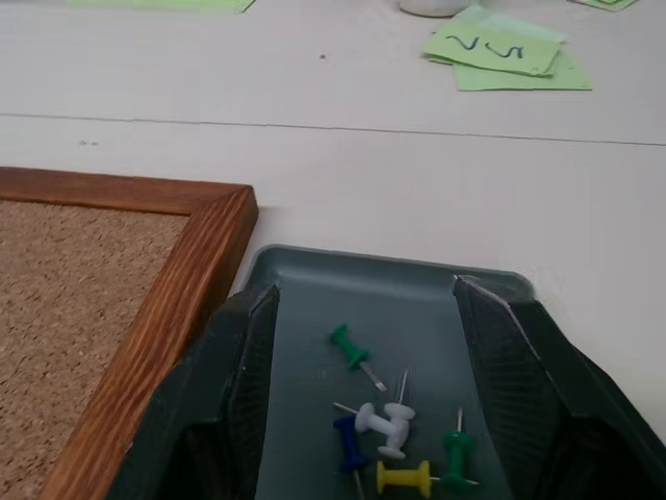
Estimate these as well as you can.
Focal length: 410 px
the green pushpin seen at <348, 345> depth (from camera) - 133 mm
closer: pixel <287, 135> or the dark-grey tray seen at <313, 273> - The dark-grey tray seen at <313, 273>
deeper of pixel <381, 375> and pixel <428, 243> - Pixel <428, 243>
